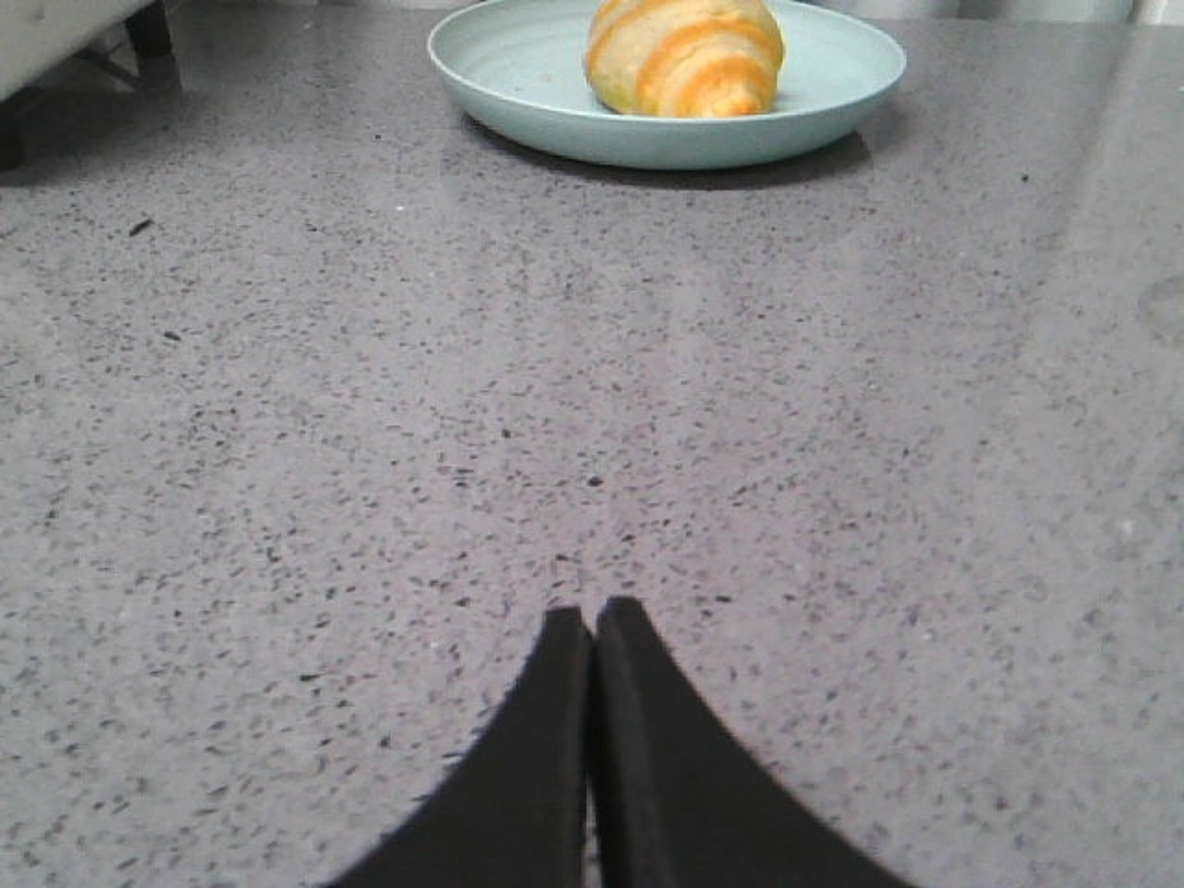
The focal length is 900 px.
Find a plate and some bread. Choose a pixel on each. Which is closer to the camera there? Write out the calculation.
Plate: pixel (517, 63), depth: about 44.2 cm
Bread: pixel (685, 52), depth: about 35.0 cm
Compare the depths: 35.0 < 44.2
Answer: bread
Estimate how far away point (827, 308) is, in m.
0.273
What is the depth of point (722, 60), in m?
0.345
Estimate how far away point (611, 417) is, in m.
0.226
